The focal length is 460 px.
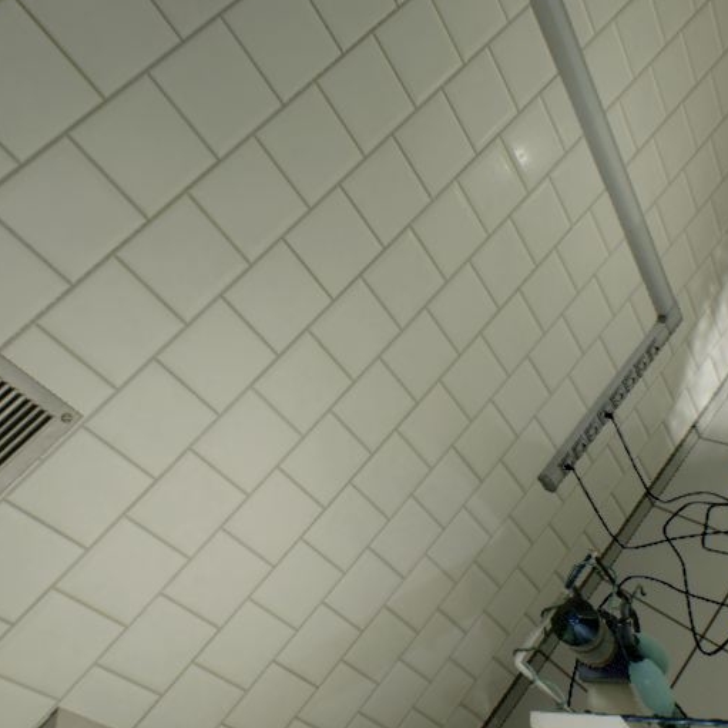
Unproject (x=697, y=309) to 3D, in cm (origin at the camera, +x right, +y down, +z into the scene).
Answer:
(176, -28, 246)

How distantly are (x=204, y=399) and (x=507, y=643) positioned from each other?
1.86 m

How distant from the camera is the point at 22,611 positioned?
3.80ft

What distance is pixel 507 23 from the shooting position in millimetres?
1647

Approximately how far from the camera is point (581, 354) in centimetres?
207

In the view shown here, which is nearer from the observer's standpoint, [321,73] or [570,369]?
[321,73]

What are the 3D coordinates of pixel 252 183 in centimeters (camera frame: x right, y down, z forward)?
(-31, -51, 131)

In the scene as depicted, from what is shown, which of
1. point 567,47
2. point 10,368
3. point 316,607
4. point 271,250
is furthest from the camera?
point 567,47

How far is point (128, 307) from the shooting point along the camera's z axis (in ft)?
3.93

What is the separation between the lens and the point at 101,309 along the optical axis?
1.17 metres

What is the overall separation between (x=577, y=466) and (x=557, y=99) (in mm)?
1568

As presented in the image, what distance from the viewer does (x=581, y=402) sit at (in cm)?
212

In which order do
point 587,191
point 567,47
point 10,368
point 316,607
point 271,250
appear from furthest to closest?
point 587,191, point 567,47, point 316,607, point 271,250, point 10,368

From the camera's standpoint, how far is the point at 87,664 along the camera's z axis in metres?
1.25

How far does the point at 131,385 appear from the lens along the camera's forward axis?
48.1 inches

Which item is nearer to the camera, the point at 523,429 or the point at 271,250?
the point at 271,250

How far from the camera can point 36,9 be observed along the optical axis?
41.1 inches

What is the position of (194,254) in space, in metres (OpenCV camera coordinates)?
(-0.46, -0.30, 1.26)

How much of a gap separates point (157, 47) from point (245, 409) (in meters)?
0.96

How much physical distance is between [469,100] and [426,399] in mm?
1043

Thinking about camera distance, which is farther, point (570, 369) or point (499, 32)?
point (570, 369)

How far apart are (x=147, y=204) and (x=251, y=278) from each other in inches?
12.5

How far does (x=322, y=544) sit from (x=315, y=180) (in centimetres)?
120
